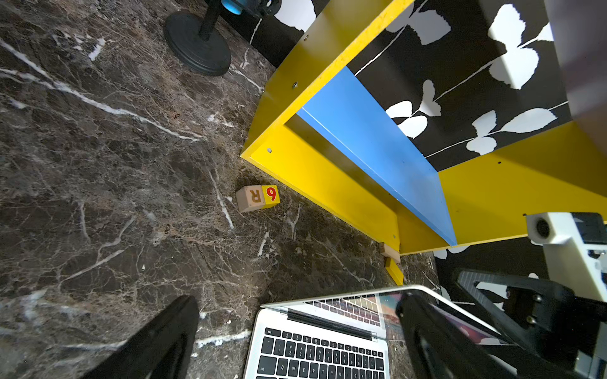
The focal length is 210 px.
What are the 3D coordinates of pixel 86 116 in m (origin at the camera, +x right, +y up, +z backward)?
(-0.233, 0.070, -0.233)

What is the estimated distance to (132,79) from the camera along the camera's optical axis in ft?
0.915

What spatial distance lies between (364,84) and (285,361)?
564mm

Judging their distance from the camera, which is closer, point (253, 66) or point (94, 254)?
point (94, 254)

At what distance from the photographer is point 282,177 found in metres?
0.388

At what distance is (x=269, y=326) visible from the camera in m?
0.277

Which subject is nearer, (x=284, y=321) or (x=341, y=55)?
(x=341, y=55)

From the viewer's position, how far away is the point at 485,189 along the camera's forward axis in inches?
19.47

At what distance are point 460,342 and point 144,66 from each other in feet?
1.314

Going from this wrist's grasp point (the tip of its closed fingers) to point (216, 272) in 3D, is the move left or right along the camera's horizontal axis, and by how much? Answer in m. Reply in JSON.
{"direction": "left", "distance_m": 0.103}

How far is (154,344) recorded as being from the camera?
0.069m

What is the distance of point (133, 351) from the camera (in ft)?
0.209

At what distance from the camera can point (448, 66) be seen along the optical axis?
1.601 ft

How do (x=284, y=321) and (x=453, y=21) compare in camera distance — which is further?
(x=453, y=21)

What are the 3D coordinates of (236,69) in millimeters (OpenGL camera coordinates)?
(-119, 209, -415)

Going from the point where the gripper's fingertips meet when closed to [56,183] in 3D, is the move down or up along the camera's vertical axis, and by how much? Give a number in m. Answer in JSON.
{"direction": "up", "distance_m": 0.051}

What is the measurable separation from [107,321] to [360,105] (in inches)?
16.89

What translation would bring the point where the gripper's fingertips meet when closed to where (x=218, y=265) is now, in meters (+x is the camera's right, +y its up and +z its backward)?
(-0.101, -0.047, -0.177)

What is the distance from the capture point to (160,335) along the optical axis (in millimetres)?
71

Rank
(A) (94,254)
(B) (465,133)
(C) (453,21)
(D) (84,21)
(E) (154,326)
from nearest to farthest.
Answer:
(E) (154,326)
(A) (94,254)
(D) (84,21)
(C) (453,21)
(B) (465,133)

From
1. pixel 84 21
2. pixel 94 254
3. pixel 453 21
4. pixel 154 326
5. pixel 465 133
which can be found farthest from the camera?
pixel 465 133

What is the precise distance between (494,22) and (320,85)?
451 millimetres

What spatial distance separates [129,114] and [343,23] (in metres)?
0.274

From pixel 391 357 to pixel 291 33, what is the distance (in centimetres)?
67.8

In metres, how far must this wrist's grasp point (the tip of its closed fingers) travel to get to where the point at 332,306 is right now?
0.286

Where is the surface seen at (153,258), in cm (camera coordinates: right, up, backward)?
(-15.7, -7.6, -23.0)

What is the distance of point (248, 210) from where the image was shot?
31.6 cm
